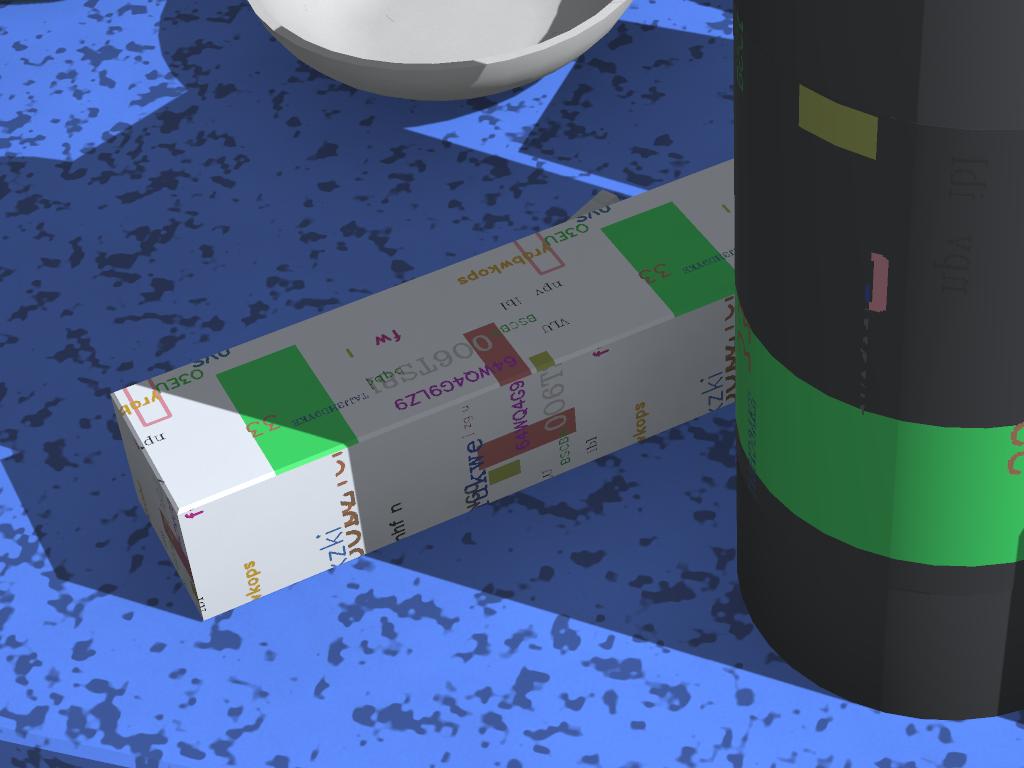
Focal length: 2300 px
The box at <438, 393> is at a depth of 0.51 meters.
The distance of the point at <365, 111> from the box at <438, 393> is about 0.16 meters.
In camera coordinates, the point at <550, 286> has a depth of 0.54 meters.
